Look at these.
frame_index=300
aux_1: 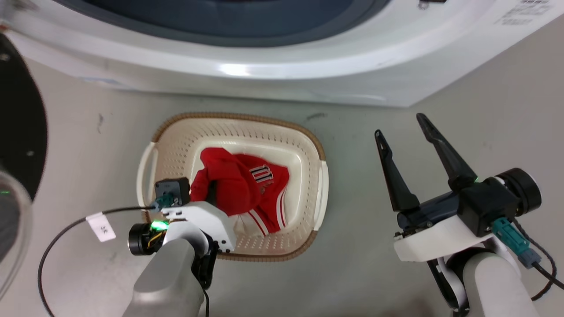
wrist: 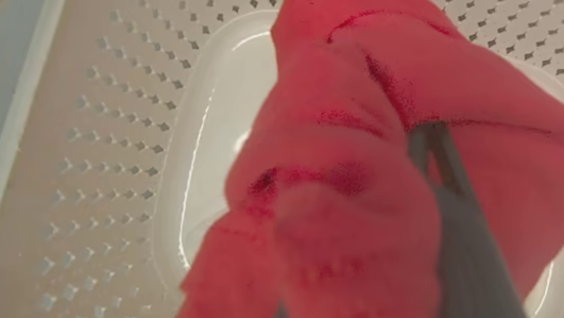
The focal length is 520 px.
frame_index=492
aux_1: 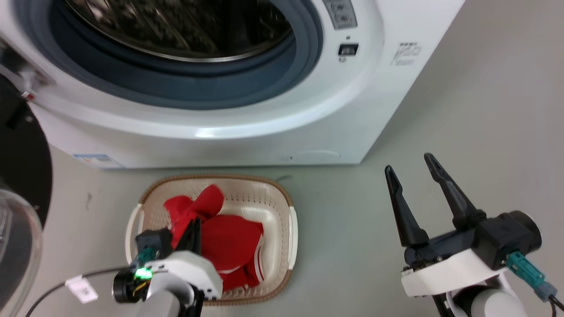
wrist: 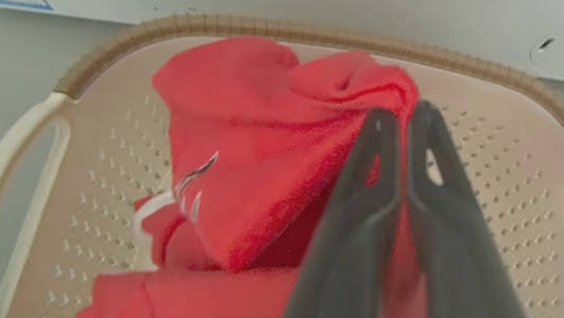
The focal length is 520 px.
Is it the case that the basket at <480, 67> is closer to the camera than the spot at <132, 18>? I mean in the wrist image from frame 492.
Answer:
yes
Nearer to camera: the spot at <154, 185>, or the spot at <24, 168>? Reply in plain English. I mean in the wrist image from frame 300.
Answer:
Between the spot at <154, 185> and the spot at <24, 168>, the one more in the foreground is the spot at <24, 168>.
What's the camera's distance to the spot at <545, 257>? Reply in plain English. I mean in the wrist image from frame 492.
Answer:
Along the camera's viewing axis, the spot at <545, 257> is 312 millimetres out.
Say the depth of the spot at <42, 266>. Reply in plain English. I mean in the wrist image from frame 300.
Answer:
Measured from the camera, the spot at <42, 266> is 238 millimetres away.
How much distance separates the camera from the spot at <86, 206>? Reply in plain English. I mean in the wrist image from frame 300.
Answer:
The distance between the lens and the spot at <86, 206> is 265 millimetres.
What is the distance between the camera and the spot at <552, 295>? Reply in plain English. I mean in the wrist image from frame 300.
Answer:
In camera coordinates, the spot at <552, 295> has a depth of 303 millimetres.
